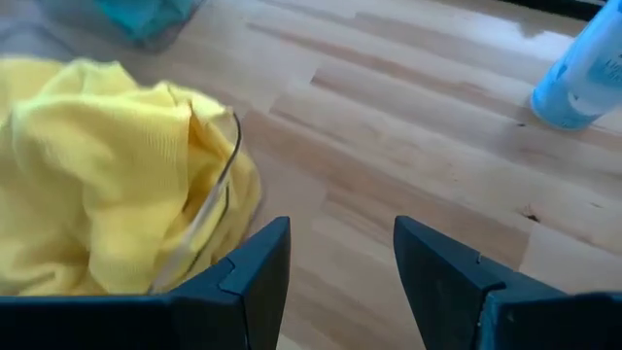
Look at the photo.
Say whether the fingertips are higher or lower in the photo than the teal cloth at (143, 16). lower
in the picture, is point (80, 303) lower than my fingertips yes
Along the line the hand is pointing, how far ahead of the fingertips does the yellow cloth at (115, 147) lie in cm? 7.3 centimetres
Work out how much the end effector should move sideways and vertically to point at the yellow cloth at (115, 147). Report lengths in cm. left 12.4 centimetres, up 0.9 centimetres
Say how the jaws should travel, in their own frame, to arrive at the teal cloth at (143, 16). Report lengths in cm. left 20.8 centimetres, up 10.1 centimetres, forward 29.8 centimetres
